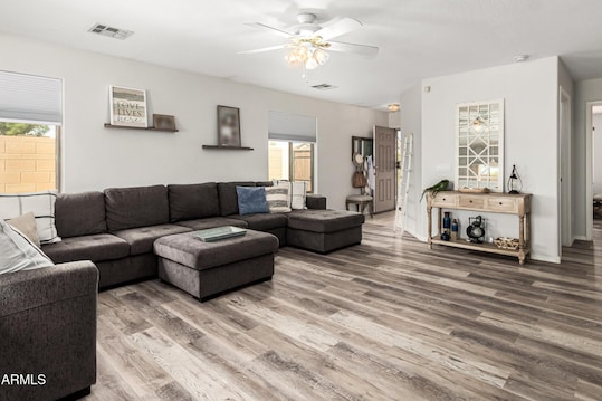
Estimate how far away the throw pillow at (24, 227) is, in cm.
304.5
